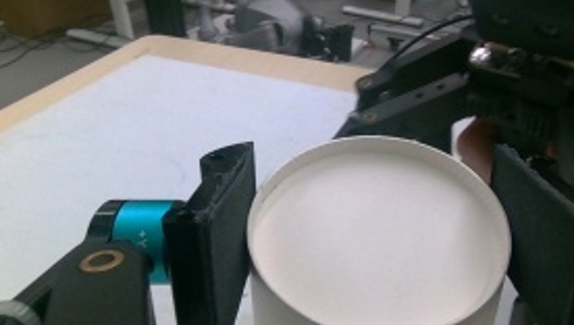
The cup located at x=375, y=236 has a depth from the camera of 90 mm.
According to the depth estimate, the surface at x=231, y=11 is 2640 mm from the camera.
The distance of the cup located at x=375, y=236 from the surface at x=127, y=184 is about 335 mm.
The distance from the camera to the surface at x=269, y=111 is 491 mm.
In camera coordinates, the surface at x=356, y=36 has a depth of 2379 mm.
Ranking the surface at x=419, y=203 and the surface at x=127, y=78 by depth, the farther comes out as the surface at x=127, y=78.
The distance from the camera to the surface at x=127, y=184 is 390 mm.
